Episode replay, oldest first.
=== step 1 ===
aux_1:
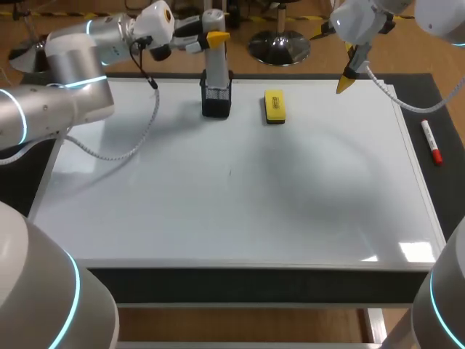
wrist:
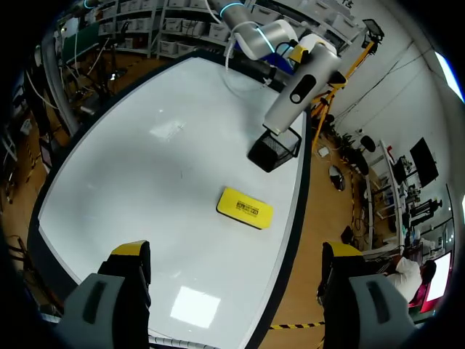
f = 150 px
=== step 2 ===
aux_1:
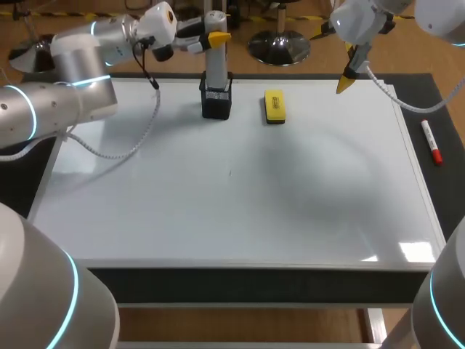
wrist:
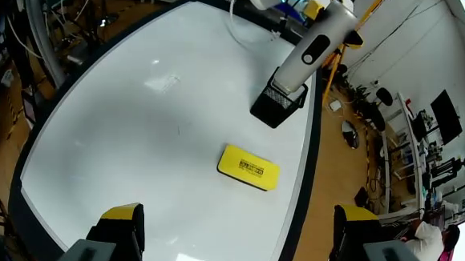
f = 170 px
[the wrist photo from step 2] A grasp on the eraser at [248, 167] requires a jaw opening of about 5 cm.
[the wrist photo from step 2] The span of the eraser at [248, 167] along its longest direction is 11 cm.
